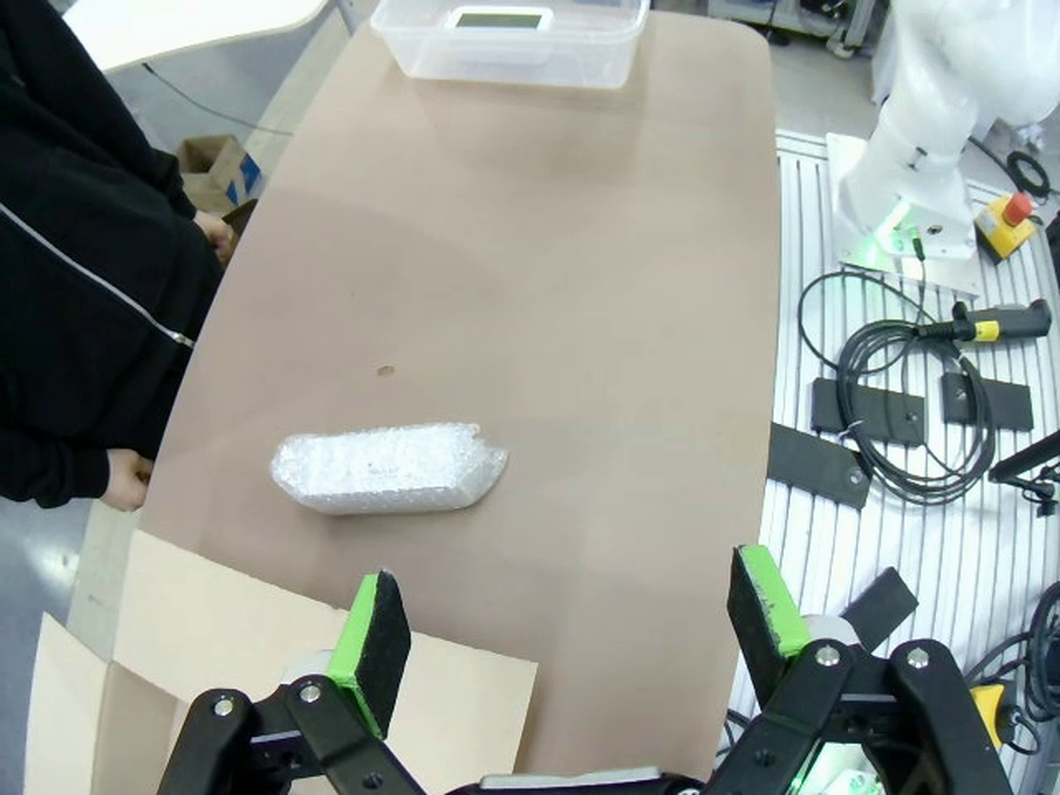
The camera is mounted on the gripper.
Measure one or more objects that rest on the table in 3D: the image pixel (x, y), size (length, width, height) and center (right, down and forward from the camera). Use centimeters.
1. bubble wrapped package: [424, 467]; [17.8, 5.9, 8.2]; [-11.1, 6.5, 47.9] cm

